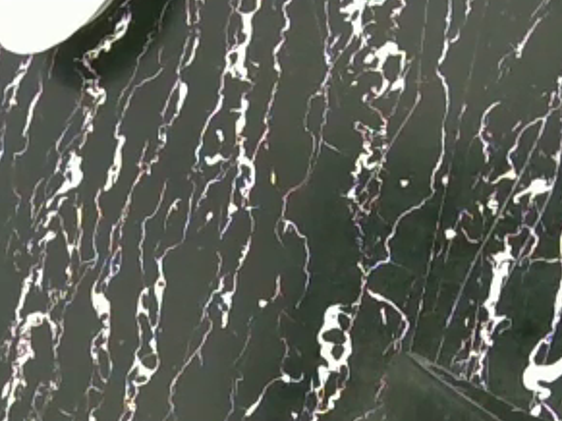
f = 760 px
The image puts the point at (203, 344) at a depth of 21.5 inches.
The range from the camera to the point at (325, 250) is 20.6 inches.
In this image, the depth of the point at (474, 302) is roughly 18.2 inches.
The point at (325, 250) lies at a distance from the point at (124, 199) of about 8.0 inches.
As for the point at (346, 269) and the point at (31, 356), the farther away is the point at (31, 356).
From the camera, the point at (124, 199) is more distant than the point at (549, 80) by 6.0 inches.
